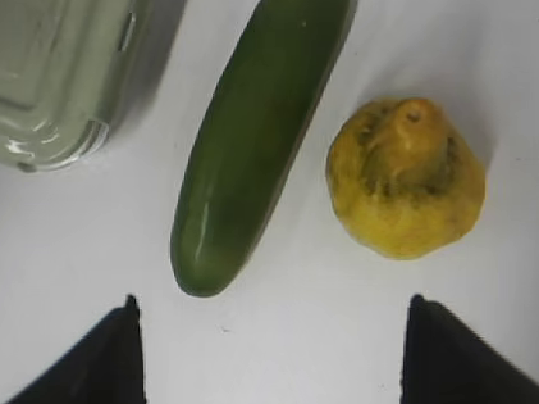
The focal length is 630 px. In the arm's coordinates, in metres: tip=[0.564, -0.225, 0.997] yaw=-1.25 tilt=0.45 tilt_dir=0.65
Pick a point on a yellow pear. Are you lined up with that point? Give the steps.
Yellow pear: pixel (405, 175)
Where the gripper would land: (326, 262)
Offset right in the image ≈ 0.034 m
Offset up in the image ≈ 0.040 m
Image right, in the arm's axes = (cos(yaw), sin(yaw)) = (cos(-1.25), sin(-1.25)) = (0.315, -0.949)
Image up, in the arm's axes = (-sin(yaw), cos(yaw)) = (0.949, 0.315)
Move = offset right × image right + offset up × image up = 0.034 × (0.315, -0.949) + 0.040 × (0.949, 0.315) = (0.049, -0.020) m
Target = tip + move = (0.564, -0.225) + (0.049, -0.020) = (0.613, -0.245) m
Length of the move = √(0.049² + (-0.020)²) = 0.053 m
Lined up (within 0.02 m)? 0.053 ≥ 0.02, so no
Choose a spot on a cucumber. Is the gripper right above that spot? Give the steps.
Cucumber: pixel (277, 72)
Where the gripper would land: (326, 262)
Offset right in the image ≈ -0.021 m
Offset up in the image ≈ 0.090 m
Image right, in the arm's axes = (cos(yaw), sin(yaw)) = (cos(-1.25), sin(-1.25)) = (0.315, -0.949)
Image up, in the arm's axes = (-sin(yaw), cos(yaw)) = (0.949, 0.315)
Move = offset right × image right + offset up × image up = -0.021 × (0.315, -0.949) + 0.090 × (0.949, 0.315) = (0.079, 0.048) m
Target = tip + move = (0.564, -0.225) + (0.079, 0.048) = (0.643, -0.177) m
Length of the move = √(0.079² + 0.048²) = 0.092 m
Lined up (within 0.02 m)? 0.092 ≥ 0.02, so no
